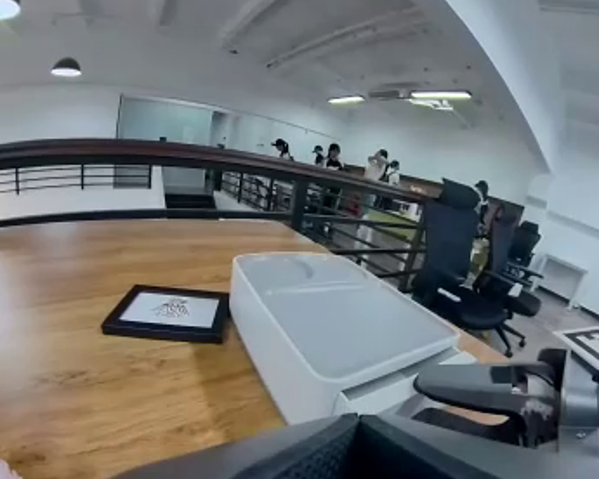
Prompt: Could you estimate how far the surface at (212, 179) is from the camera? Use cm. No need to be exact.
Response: 612 cm

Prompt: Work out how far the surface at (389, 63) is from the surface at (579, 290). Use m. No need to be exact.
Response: 5.35 m

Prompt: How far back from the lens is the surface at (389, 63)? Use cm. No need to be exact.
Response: 439 cm

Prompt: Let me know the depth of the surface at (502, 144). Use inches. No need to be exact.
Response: 165 in

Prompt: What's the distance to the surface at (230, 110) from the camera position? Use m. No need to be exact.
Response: 5.70 m

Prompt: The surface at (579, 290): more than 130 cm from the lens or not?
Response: Yes

